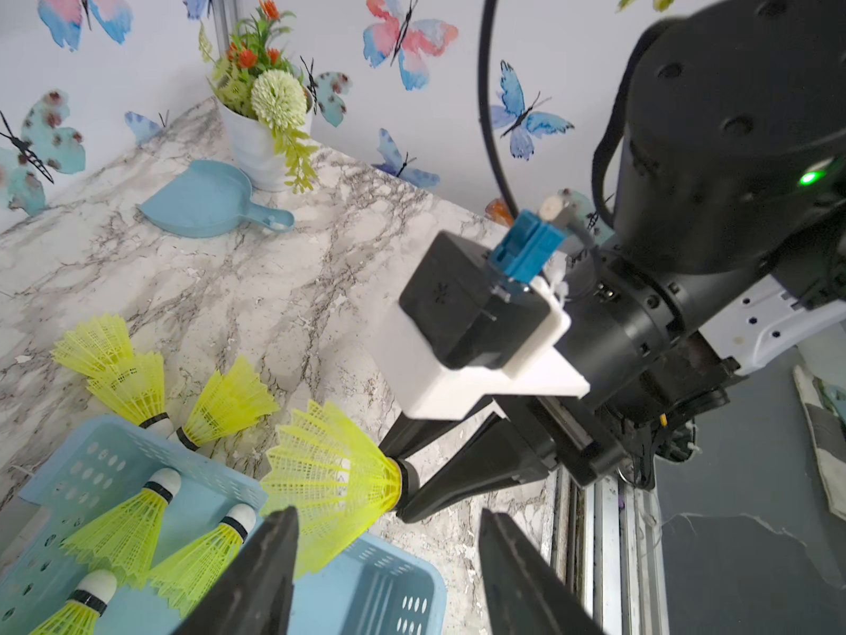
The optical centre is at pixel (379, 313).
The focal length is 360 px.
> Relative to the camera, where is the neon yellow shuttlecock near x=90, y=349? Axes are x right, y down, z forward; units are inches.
[-11.0, 0.9, 13.3]
